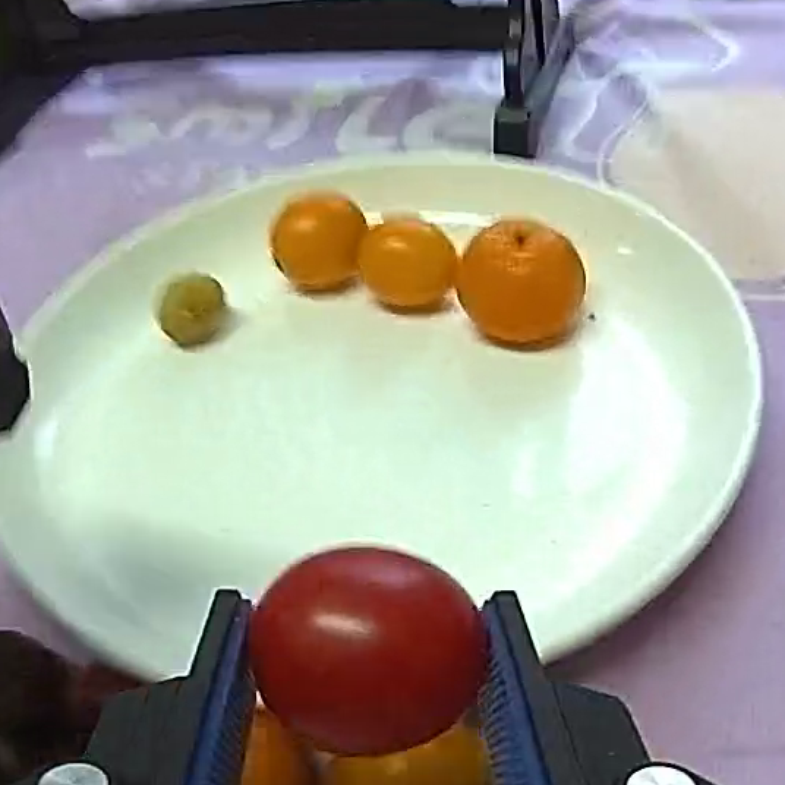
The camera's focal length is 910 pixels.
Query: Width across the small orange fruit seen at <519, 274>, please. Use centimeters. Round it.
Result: 5 cm
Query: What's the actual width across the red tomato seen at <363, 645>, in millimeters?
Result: 30 mm
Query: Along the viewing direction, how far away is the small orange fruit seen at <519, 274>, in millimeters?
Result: 302 mm
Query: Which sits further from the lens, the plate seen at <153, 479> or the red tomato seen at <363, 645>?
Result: the plate
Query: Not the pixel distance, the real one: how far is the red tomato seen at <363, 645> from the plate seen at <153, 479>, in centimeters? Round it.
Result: 21 cm
